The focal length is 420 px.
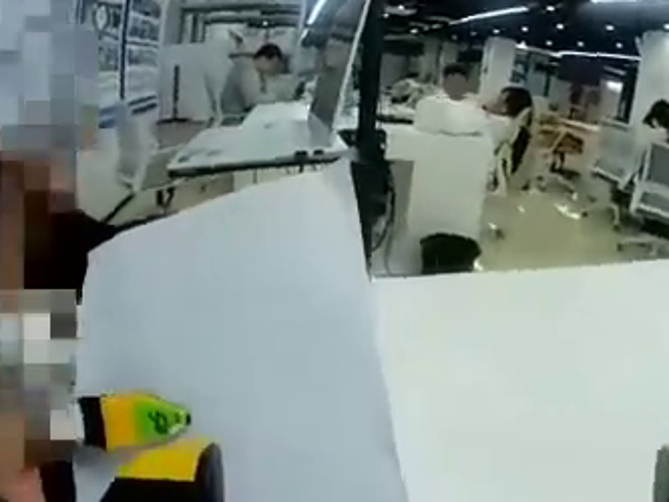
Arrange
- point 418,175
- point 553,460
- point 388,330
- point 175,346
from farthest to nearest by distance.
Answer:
point 418,175 > point 388,330 > point 553,460 > point 175,346

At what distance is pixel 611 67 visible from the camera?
12.601 ft

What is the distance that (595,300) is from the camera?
1.576ft

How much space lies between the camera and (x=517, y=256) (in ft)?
7.842

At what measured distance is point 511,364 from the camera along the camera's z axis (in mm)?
373

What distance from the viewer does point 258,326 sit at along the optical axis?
0.209 m

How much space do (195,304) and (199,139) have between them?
56.3 cm

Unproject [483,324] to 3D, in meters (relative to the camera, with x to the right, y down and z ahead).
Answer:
(0.162, 0.082, 0.442)

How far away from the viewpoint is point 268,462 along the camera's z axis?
6.79 inches

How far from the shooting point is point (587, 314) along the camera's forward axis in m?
0.447

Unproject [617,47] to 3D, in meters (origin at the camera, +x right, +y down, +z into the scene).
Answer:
(3.210, -2.538, 3.794)

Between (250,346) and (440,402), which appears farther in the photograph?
(440,402)

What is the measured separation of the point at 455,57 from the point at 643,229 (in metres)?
2.976

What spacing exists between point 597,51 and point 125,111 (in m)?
4.797

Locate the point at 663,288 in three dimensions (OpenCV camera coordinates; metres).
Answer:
(0.497, 0.056, 0.503)

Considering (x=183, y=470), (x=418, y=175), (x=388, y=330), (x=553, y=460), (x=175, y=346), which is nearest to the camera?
(x=183, y=470)

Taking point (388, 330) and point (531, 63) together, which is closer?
point (388, 330)

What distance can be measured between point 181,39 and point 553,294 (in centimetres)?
474.7

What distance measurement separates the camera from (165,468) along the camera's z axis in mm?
90

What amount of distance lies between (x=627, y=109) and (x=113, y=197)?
533.7 cm

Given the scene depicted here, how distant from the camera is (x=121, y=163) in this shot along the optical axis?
2.464m

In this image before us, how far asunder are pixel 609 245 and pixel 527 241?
656mm

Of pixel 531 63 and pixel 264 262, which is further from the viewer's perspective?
pixel 531 63
